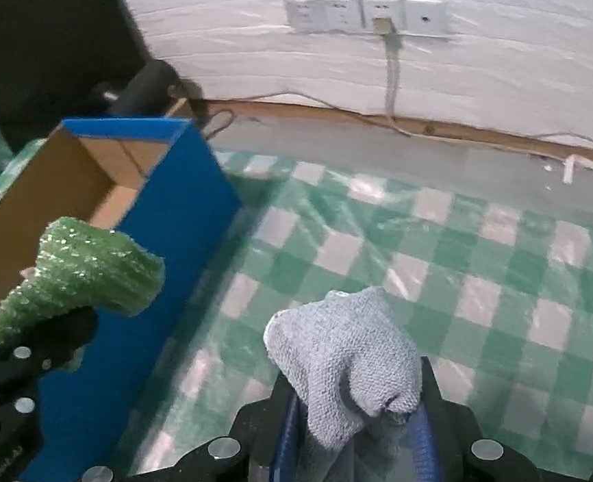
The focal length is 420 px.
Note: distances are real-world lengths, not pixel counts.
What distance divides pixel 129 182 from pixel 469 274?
0.368 metres

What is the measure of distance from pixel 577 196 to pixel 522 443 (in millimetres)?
674

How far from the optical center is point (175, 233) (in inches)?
12.80

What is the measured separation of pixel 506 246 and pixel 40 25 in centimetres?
105.6

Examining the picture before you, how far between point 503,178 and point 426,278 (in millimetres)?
589

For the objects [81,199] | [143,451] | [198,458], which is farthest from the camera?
[81,199]

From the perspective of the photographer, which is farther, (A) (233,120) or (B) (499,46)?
(A) (233,120)

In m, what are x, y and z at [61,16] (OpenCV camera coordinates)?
(-0.587, -0.542, 0.802)

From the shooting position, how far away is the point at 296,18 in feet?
2.614

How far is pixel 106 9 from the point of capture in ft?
2.918

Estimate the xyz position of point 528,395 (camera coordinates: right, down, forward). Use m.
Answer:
(0.157, 0.106, 0.245)

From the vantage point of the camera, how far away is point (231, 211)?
1.262 ft

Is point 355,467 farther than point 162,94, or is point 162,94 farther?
point 162,94

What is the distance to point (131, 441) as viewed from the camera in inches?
11.17

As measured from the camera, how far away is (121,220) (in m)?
0.271

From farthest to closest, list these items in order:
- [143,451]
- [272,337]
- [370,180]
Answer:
[370,180], [143,451], [272,337]

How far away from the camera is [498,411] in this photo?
245 millimetres

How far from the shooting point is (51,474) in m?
0.234

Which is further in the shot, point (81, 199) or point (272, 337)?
point (81, 199)

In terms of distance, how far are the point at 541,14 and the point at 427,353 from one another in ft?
2.059

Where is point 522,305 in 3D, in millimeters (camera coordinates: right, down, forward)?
(166, 47, 278)

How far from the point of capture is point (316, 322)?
0.357 ft

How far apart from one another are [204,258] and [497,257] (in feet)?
0.796
